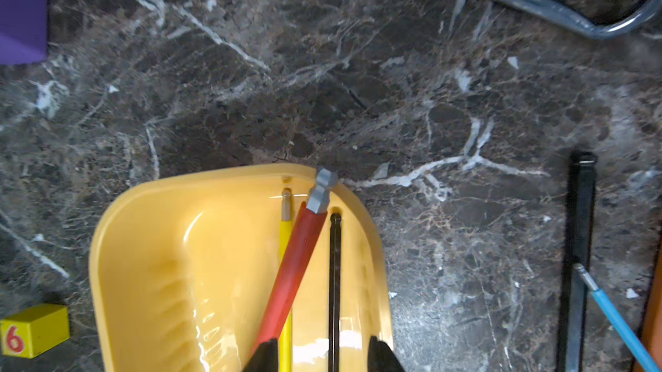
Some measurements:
Q: Are my fingertips within 0.4 m of the thick black hex key at <580, 211>?
A: yes
Q: Which side of the fingers is the storage box at <141, 285> on, and how far over in meters?
A: 0.121 m left
Q: Forward distance along the tool axis, fingertips to the storage box at <141, 285> in meters?
A: around 0.072 m
Q: How far forward is the thin black hex key at <335, 277>, measured from the fingertips along where the gripper points in meters?
A: around 0.087 m
Q: Quick one: lateral offset from the jaws to the blue hex key at <631, 338> in meters?
A: 0.189 m right
Q: What's the along-axis gap between the gripper tips and the red hex key at <292, 269> in meters?
A: around 0.047 m
Q: In which lateral direction, left or right, does the thin black hex key at <335, 277> sit relative to the gripper?
A: right
Q: For this frame, decide whether the end effector is aligned with the red hex key at <292, 269> to within 0.03 m.
A: yes
